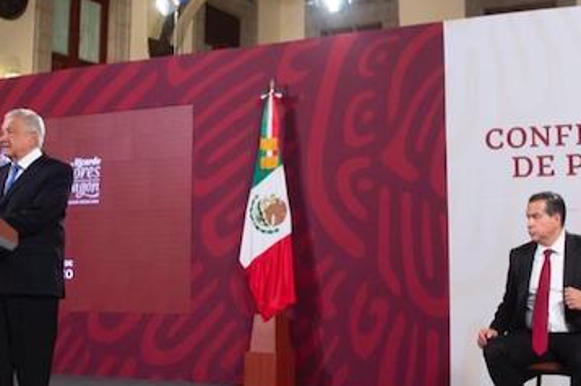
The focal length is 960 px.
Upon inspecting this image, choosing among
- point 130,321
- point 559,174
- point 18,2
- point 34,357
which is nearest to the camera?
point 34,357

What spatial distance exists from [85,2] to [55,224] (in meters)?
7.56

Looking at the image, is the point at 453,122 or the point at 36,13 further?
the point at 36,13

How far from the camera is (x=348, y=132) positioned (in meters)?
6.29

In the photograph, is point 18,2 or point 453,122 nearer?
point 453,122

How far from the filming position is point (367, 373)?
19.9 ft

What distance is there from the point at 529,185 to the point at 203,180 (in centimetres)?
224

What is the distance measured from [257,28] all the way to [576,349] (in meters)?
9.99

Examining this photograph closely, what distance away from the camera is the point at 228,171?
6.60m

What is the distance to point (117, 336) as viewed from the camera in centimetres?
686

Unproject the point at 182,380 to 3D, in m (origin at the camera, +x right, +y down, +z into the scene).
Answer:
(-0.74, 1.28, 6.59)

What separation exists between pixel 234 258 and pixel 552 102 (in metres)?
2.31

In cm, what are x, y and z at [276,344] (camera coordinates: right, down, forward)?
(-9, 94, 601)

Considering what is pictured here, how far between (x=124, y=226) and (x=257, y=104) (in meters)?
1.33

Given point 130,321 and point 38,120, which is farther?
point 130,321

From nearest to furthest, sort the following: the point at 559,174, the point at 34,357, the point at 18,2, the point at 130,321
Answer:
1. the point at 34,357
2. the point at 559,174
3. the point at 130,321
4. the point at 18,2

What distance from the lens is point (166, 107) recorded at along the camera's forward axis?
6889 millimetres

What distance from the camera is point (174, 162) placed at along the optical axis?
267 inches

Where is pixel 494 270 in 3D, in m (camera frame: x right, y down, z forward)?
(1.21, 0.45, 5.74)

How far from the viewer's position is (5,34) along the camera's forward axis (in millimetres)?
9502

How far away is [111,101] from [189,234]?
1239 millimetres

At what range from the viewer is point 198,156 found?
22.0 ft

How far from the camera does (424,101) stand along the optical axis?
6.08 m
